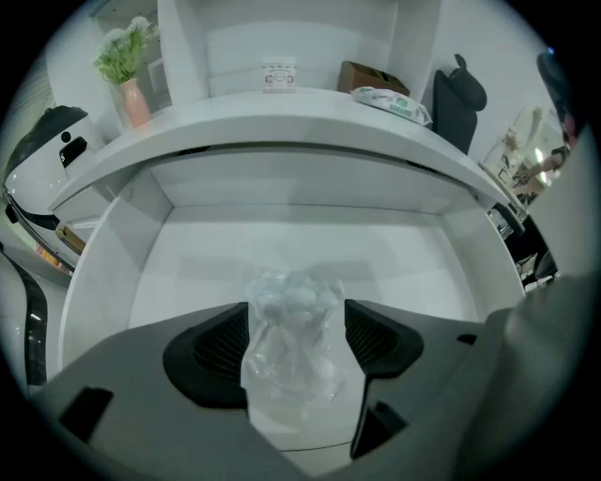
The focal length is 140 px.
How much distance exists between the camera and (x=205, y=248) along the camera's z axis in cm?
15.1

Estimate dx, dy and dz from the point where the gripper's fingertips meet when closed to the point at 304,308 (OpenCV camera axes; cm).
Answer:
(-0.3, 1.1, 0.9)

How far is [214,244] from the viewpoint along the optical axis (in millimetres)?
154

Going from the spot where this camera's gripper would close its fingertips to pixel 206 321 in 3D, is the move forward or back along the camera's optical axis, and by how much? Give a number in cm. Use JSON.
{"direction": "back", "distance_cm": 5.5}

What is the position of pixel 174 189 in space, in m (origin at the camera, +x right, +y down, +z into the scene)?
(-0.178, -0.068, 0.156)

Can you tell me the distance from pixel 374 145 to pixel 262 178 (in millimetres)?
127

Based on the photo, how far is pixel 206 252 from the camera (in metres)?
0.148

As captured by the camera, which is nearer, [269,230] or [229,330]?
[229,330]

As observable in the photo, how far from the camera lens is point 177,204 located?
0.589 ft

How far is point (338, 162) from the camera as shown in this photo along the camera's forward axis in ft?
0.478

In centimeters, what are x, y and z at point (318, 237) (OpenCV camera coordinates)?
(2.4, 0.0, 17.1)

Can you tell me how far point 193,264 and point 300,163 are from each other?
167mm

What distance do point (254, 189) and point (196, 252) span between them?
10.6cm

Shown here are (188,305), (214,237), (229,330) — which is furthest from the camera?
(214,237)

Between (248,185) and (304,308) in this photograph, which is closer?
(304,308)

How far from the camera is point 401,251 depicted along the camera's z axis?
169 millimetres

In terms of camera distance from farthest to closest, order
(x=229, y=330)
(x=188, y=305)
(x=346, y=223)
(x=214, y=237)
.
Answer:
(x=346, y=223)
(x=214, y=237)
(x=188, y=305)
(x=229, y=330)

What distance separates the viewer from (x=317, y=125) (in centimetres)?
6.6

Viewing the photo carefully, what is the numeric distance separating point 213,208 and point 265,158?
0.108 metres

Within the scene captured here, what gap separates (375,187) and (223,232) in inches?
8.27

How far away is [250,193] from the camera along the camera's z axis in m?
0.176

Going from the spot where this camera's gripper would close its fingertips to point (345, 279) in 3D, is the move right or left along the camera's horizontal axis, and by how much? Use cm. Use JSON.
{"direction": "right", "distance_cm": 4.1}

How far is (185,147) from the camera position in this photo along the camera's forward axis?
0.219ft

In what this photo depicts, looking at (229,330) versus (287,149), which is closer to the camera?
(229,330)

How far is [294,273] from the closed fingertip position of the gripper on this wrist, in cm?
3.8

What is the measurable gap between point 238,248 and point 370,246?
0.162 m

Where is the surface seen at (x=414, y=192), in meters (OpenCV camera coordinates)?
(0.179, -0.071, 0.179)
